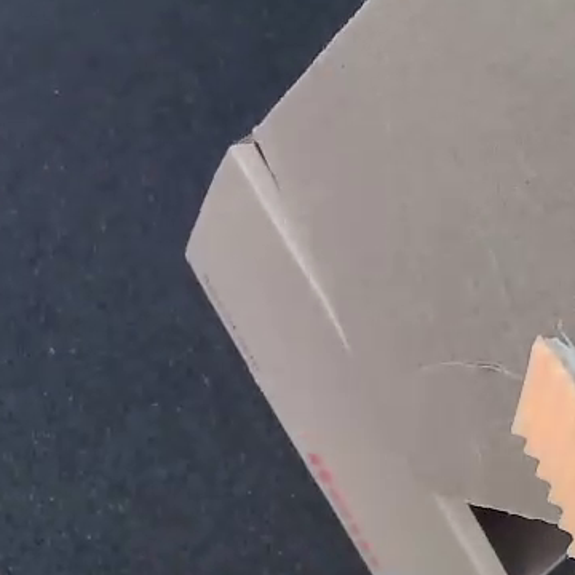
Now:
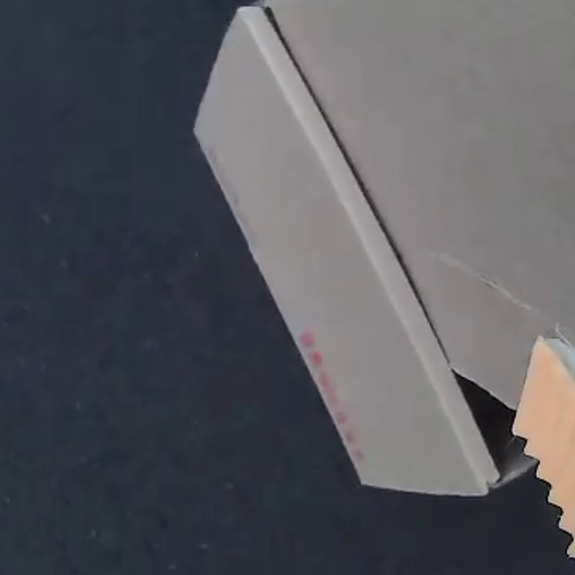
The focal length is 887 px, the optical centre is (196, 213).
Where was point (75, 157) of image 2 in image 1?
[76, 286]
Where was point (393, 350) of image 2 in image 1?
[399, 482]
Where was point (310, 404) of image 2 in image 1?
[321, 518]
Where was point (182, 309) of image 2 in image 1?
[190, 433]
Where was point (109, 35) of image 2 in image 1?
[104, 158]
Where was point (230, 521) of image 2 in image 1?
out of view
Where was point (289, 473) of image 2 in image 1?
out of view
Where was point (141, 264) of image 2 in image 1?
[147, 391]
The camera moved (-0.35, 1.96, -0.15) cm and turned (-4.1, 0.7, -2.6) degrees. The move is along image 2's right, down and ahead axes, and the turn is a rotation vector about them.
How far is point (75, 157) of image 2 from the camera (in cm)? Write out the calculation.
Same point in image 1: (76, 286)
Lens distortion: small
With the camera's turn undone = (76, 286) rotated by (4.1, -0.7, 2.6) degrees = (64, 217)
Shift in y = 217 − 157 = 60 px
Pixels from centre = 217 − 213 = 4 px
Depth = (focal length × move down − pixels from centre × move ahead) ÷ shift = (887 × 1.96 − 4 × (-0.15)) ÷ 60 = (1738.52 − (-0.6)) ÷ 60 = 1739.12 ÷ 60 = 29.0 cm
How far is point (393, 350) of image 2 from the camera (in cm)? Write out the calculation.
Same point in image 1: (399, 482)
Lens distortion: too large to triangulate
Depth ≈ 20.4 cm
